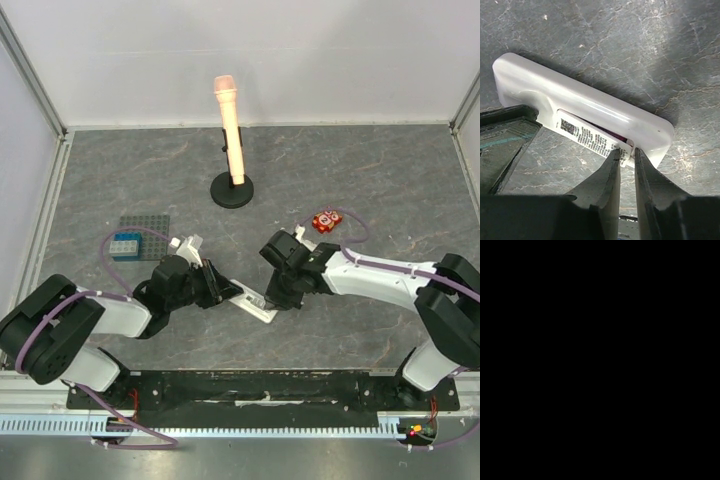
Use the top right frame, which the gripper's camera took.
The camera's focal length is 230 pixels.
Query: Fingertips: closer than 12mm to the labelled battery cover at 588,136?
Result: No.
